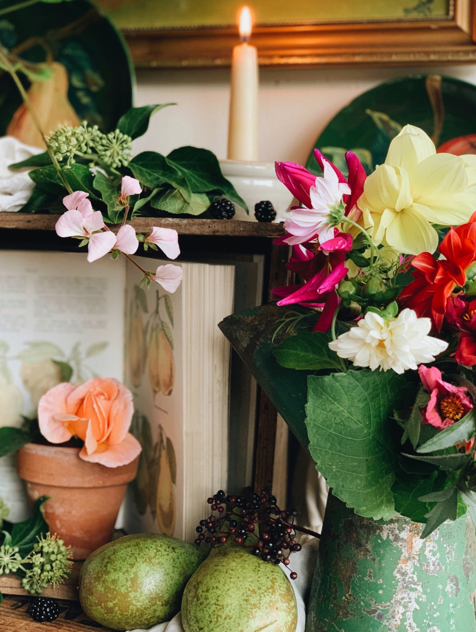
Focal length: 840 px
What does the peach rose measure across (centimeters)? 6.4
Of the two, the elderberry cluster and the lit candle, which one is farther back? lit candle
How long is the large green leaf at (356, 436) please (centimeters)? 8.6
